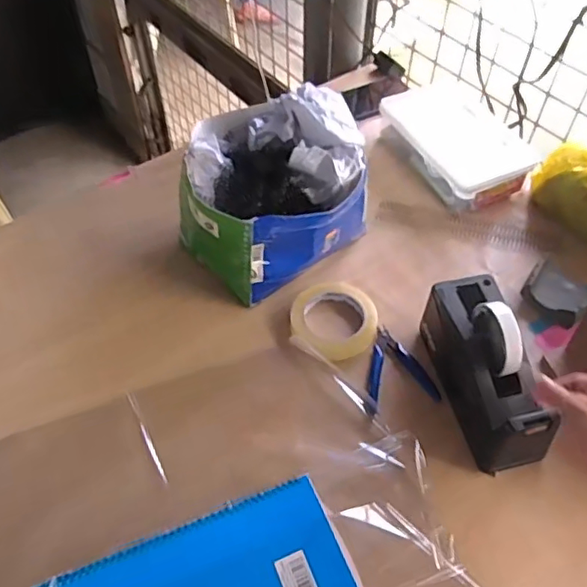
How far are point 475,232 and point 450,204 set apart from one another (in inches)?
2.99

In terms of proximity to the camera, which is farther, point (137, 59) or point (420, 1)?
point (137, 59)

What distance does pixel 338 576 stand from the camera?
49.3cm

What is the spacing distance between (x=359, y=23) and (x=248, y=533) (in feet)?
3.09

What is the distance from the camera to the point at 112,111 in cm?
274.2

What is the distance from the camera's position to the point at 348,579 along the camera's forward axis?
1.610ft

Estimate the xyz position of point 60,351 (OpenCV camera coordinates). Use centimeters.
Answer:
(-28.5, 7.2, 73.3)

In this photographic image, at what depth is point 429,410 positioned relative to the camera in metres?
0.67

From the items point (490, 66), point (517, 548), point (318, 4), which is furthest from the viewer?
point (318, 4)

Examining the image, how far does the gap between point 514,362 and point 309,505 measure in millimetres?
259

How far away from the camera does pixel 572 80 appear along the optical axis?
2.889ft

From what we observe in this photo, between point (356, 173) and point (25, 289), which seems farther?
point (25, 289)

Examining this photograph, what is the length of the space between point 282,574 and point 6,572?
274 mm

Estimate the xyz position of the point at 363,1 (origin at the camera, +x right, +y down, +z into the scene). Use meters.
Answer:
(0.132, -0.538, 1.091)

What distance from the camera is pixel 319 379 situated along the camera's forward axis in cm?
69.2

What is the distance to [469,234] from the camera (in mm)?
843

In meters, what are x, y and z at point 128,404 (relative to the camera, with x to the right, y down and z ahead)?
(-0.186, 0.128, 0.670)

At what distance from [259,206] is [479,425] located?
1.150 ft

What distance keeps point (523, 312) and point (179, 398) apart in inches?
18.11

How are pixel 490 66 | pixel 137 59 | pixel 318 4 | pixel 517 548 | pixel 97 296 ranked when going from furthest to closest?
pixel 137 59
pixel 318 4
pixel 490 66
pixel 97 296
pixel 517 548

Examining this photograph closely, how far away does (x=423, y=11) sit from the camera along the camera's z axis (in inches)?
41.69

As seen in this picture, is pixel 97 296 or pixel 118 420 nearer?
pixel 118 420

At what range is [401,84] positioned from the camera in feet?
3.81
